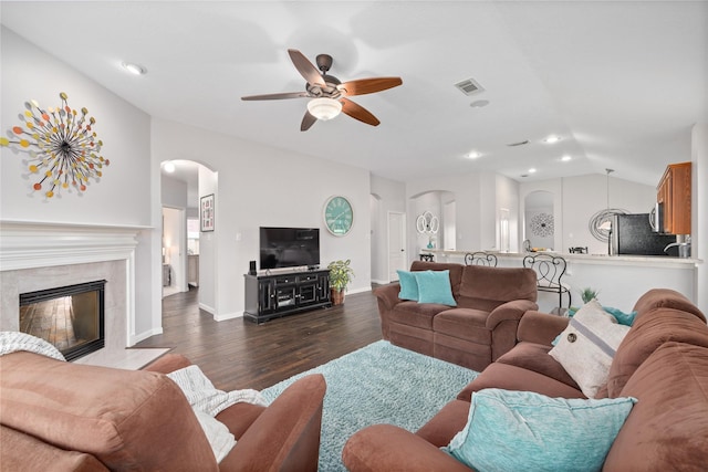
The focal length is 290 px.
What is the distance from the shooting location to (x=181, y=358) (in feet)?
5.30

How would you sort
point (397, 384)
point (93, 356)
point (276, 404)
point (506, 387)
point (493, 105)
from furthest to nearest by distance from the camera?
point (493, 105) → point (93, 356) → point (397, 384) → point (506, 387) → point (276, 404)

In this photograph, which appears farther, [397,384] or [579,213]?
[579,213]

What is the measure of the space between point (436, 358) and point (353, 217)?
3.86m

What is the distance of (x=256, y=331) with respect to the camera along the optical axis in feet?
12.6

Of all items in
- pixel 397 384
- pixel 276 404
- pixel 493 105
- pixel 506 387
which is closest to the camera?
pixel 276 404

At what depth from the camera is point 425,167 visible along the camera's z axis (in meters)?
6.47

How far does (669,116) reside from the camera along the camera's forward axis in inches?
118

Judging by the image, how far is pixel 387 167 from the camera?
6.42 meters

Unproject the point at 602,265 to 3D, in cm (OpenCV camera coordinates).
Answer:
(305, 37, 355)

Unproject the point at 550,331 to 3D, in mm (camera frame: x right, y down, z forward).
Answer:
(1417, 687, 2086)

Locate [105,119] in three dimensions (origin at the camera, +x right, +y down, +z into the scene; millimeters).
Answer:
(-2627, -1229, 3057)

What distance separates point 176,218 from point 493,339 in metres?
7.07

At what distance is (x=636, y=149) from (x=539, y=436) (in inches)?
217

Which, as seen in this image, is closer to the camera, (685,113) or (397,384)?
(397,384)

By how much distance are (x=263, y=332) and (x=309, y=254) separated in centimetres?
168

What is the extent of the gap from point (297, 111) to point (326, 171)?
2230 mm

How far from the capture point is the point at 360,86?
7.71 feet

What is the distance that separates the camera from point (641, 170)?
5559 mm

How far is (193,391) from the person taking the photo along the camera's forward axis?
137 centimetres

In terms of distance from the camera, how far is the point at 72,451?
52 cm

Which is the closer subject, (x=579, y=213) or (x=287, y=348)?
(x=287, y=348)

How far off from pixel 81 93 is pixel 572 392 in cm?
452
